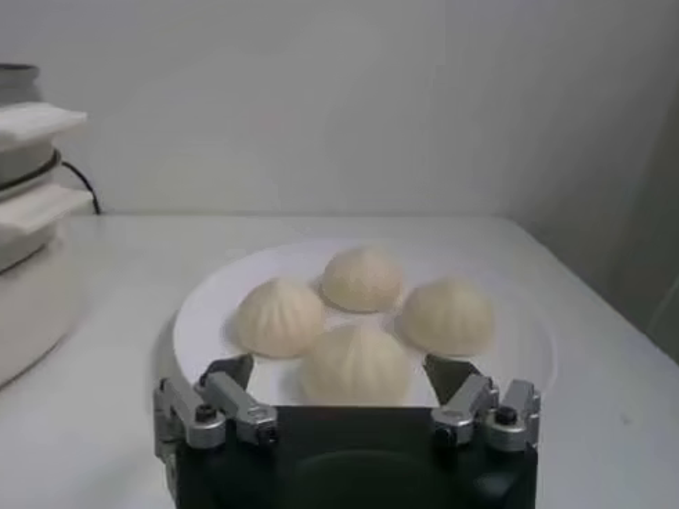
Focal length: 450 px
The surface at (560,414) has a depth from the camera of 329 millimeters.
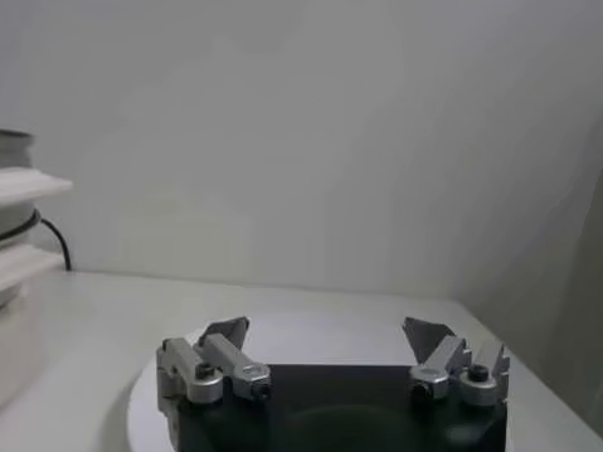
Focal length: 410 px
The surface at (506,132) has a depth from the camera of 626 millimeters.
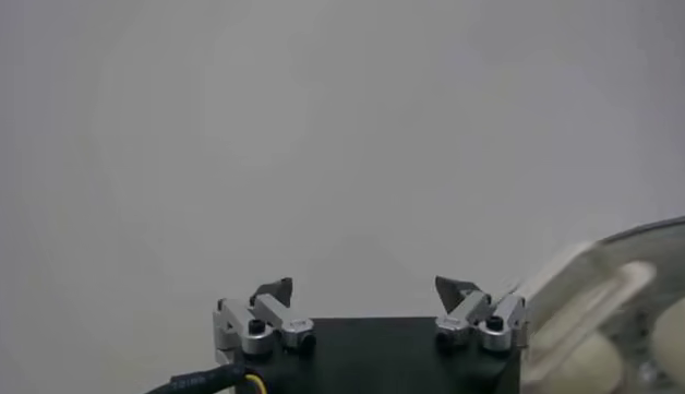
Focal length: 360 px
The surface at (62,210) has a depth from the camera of 462 millimeters.
